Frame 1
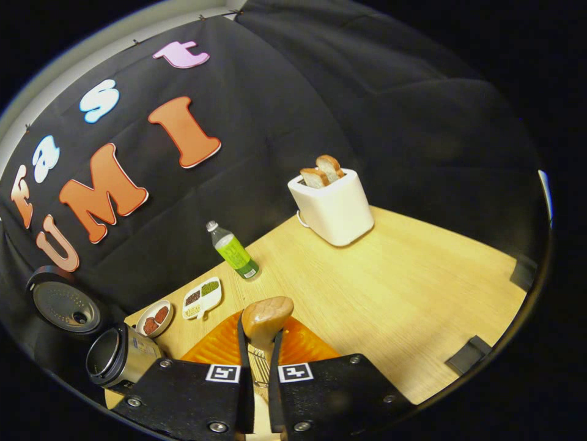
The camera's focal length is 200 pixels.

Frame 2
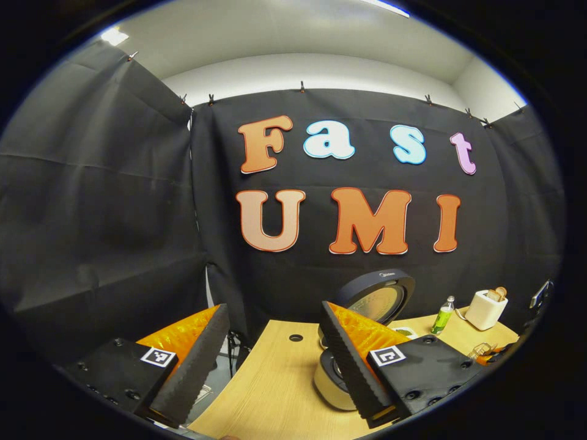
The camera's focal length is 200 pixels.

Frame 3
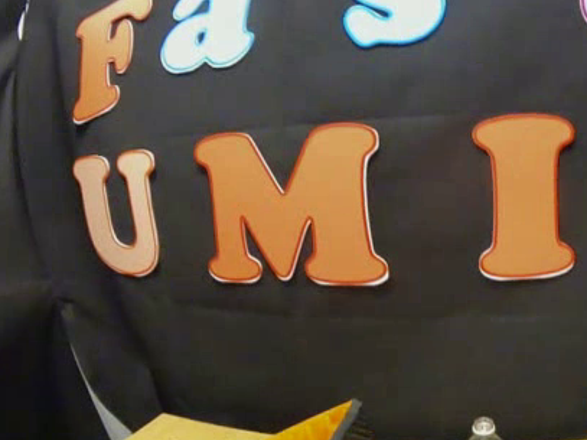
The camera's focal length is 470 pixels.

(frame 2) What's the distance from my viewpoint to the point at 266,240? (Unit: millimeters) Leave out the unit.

903

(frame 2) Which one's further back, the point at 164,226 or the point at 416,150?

point at 416,150

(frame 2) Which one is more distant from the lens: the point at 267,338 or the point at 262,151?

point at 262,151

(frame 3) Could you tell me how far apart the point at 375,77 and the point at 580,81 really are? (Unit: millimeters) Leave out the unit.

364

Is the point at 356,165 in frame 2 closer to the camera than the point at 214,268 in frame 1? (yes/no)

no

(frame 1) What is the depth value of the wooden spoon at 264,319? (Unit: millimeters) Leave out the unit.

100

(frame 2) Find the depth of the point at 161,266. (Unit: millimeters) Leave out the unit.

613

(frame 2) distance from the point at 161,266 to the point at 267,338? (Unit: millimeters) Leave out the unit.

552

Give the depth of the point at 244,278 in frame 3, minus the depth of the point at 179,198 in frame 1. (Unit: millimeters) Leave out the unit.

308

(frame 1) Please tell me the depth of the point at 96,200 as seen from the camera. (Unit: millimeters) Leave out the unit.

452

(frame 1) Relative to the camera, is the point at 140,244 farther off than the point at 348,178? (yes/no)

yes

